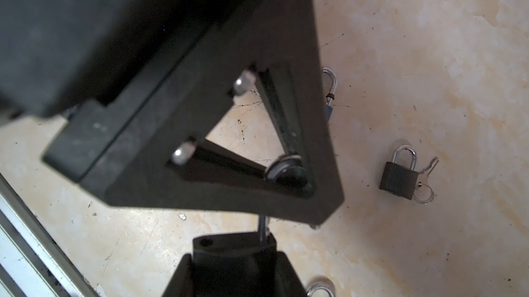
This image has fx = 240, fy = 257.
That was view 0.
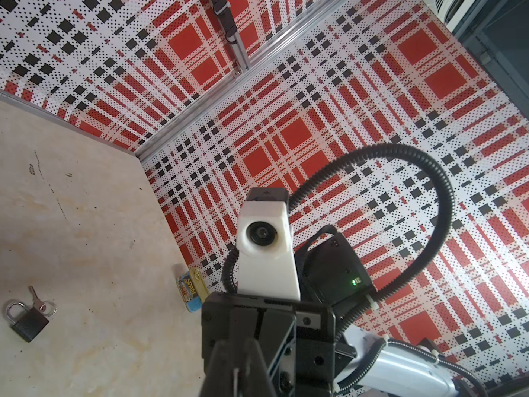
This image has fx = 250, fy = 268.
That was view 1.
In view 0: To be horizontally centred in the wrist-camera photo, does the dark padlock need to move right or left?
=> left
